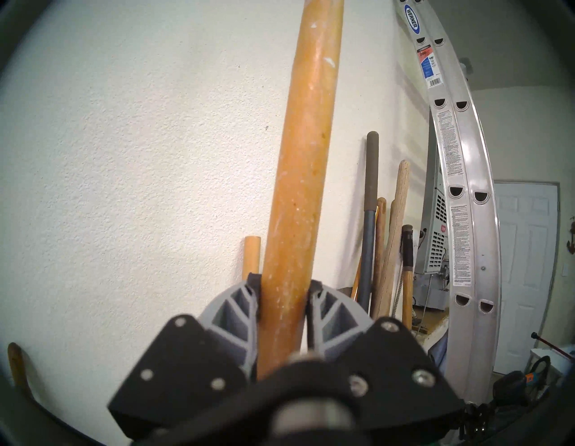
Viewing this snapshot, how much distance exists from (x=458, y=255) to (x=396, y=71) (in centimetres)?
71.7

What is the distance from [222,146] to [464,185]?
0.647 meters

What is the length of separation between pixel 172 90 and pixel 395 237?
577 millimetres

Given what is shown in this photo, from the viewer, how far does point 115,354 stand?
279 millimetres

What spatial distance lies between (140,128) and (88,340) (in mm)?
320

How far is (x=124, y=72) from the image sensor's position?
0.851 feet

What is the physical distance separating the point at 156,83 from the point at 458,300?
32.55 inches

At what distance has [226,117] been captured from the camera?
369mm

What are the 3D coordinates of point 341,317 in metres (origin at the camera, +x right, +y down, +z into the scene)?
(0.025, 0.043, 0.095)

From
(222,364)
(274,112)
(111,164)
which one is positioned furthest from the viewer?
(274,112)

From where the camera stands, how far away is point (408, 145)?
33.69 inches

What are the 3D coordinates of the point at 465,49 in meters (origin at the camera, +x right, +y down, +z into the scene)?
(1.788, -1.707, 1.621)

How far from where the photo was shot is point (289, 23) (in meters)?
0.430

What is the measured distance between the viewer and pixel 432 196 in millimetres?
1207

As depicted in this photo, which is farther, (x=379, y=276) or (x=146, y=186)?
(x=379, y=276)

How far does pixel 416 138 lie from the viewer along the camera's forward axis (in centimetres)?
91.1

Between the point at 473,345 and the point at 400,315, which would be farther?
the point at 400,315

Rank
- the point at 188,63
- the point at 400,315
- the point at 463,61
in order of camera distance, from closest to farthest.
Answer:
the point at 188,63 → the point at 400,315 → the point at 463,61

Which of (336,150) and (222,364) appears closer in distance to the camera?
(222,364)

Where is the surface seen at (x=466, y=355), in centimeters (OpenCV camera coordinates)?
(49.9, 37.0, 49.1)

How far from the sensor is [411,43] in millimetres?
878

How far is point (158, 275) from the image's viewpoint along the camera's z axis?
321 mm

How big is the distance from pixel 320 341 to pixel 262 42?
51.8cm
